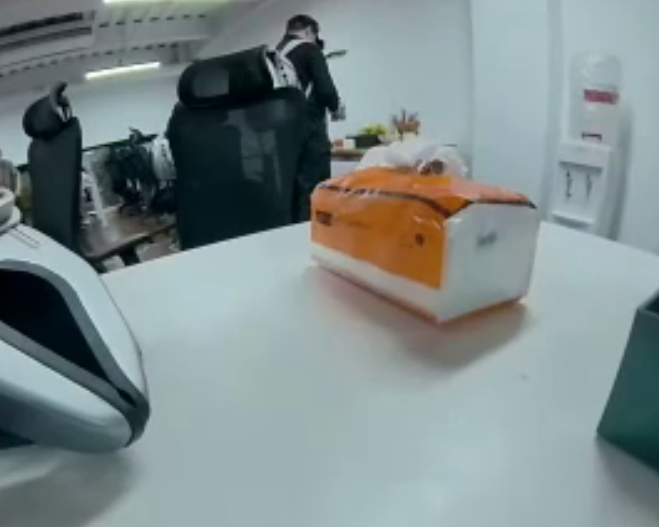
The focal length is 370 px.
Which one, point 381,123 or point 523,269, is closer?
point 523,269

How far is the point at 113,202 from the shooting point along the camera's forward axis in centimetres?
418.8

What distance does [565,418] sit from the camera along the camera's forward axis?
0.507ft

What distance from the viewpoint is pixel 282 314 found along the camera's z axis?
259 mm

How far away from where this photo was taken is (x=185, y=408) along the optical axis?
0.541 feet

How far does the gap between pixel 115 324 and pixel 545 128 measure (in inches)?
105.47

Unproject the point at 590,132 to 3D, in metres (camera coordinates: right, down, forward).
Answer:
(1.386, -0.745, 1.880)

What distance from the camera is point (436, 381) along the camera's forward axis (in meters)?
0.184

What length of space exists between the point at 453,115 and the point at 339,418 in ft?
10.358

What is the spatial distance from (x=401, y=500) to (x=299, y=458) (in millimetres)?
44

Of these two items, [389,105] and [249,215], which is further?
[389,105]

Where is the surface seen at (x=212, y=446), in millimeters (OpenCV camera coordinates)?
(-49, 77, 142)

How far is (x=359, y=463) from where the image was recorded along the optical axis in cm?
13.4

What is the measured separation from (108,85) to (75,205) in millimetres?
4289

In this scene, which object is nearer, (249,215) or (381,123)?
(249,215)

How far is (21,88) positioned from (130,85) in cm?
139.7

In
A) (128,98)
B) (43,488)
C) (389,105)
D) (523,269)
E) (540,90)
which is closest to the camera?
(43,488)

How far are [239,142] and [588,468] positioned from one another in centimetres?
117.2

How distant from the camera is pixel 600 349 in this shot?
0.684 feet

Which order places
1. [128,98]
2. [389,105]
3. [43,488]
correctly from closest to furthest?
[43,488] → [389,105] → [128,98]

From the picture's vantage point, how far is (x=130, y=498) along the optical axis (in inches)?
4.43

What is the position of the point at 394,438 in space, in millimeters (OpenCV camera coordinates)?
(29, 72, 147)

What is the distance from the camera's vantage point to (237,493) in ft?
0.390
